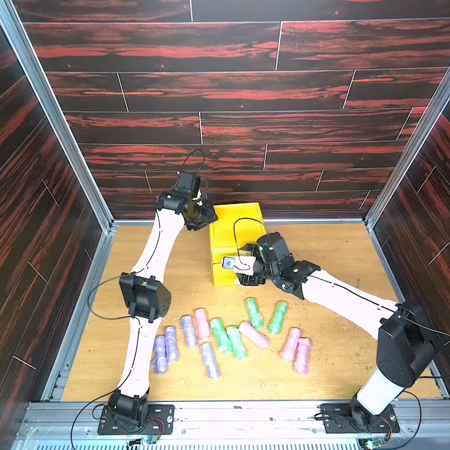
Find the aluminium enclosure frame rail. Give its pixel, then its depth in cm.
(443, 422), 74.5 cm
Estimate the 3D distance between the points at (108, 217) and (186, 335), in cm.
67.0
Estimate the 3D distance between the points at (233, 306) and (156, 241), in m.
0.444
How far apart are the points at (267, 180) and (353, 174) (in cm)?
33.1
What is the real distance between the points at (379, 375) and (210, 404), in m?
0.466
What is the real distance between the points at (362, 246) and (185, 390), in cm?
88.1
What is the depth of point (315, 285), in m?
0.579
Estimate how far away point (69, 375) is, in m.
0.835
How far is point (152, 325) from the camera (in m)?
0.648
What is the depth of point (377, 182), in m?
1.098
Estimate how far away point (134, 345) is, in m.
0.647
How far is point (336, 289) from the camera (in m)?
0.555
